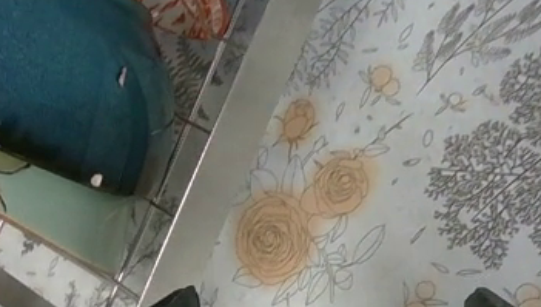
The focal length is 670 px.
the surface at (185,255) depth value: 10.1 inches.
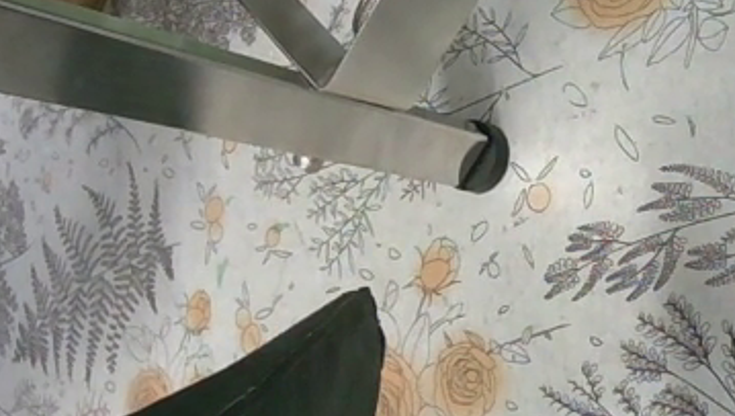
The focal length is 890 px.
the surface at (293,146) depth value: 9.5 inches.
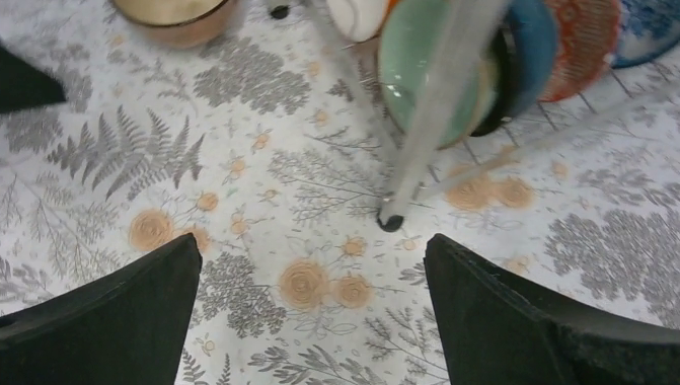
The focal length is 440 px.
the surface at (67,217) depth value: 15.3 inches.
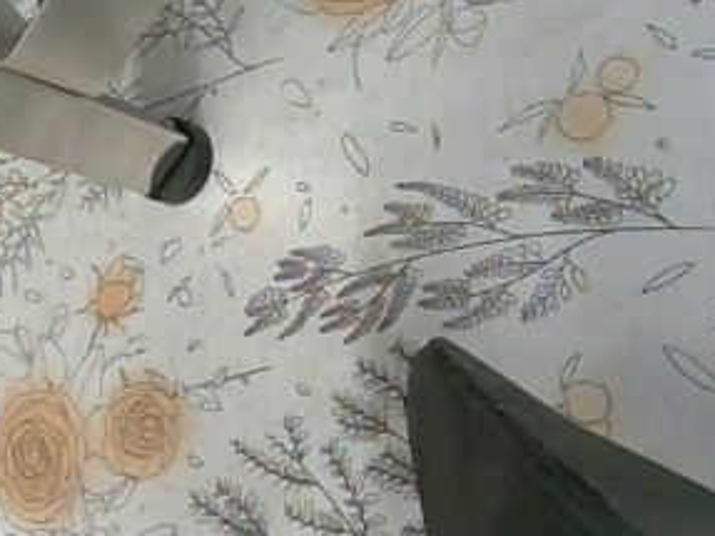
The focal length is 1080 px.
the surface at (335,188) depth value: 10.5 inches.
